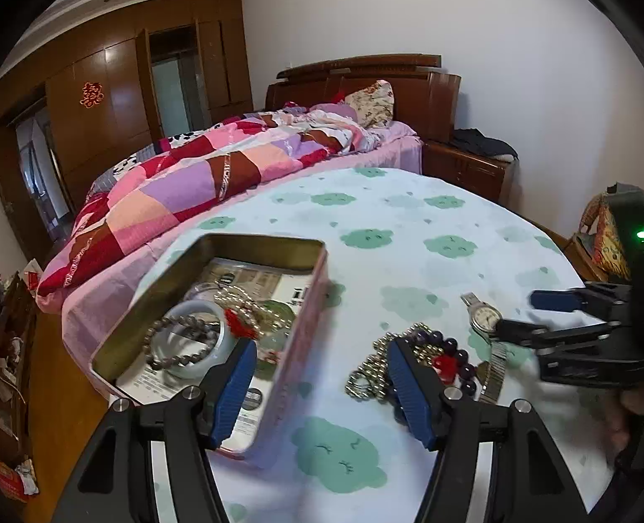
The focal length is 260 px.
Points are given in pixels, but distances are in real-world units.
How far does the spot at pixel (192, 81) sit from the spot at pixel (485, 325)?
153.8 inches.
is the spot at pixel (288, 206) closer than 10 inches to the camera
Reply YES or NO.
NO.
Compute the depth of the spot at pixel (448, 234) in camera coordinates.
12.4 inches.
I'm wondering how far the spot at pixel (227, 456) is from the spot at pixel (288, 206).
14.2 inches.
Is the spot at pixel (192, 81) or is the spot at pixel (129, 403) the farther one from the camera?
The spot at pixel (192, 81).
please estimate depth for the spot at pixel (485, 325)
7.6 inches.
What's the camera's distance to the spot at pixel (489, 226)?
12.7 inches.
